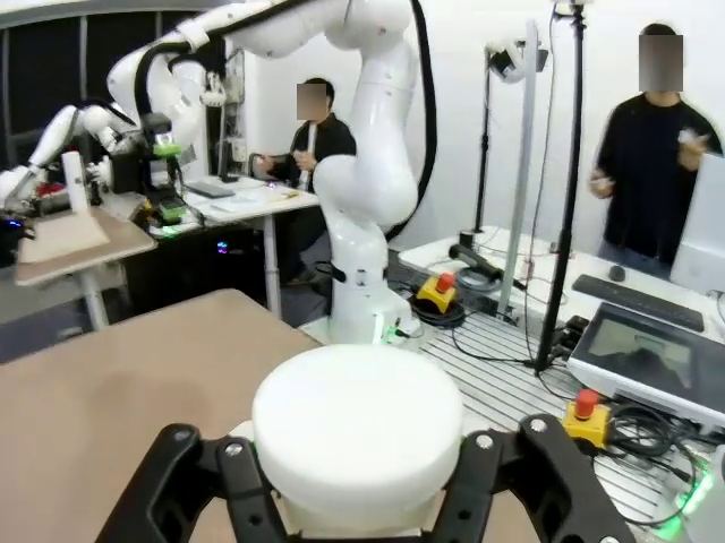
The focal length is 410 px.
<question>What depth would a depth sensor at the camera report for point (x=185, y=225)? Use cm.</question>
<answer>roughly 164 centimetres</answer>
<question>Camera distance of point (x=666, y=372)? Use cm.</question>
<answer>roughly 66 centimetres</answer>
<question>Do you think point (x=504, y=164) or point (x=86, y=406) is closer to the camera?</question>
<answer>point (x=86, y=406)</answer>
<question>Tell me the distance from the viewpoint to point (x=623, y=278). Use cm.</question>
<answer>roughly 112 centimetres</answer>
<question>Estimate the camera's range to point (x=599, y=94). Use cm.</question>
<answer>roughly 187 centimetres</answer>
<question>For this image, determine the depth of point (x=57, y=249). Use cm.</question>
<answer>roughly 140 centimetres</answer>
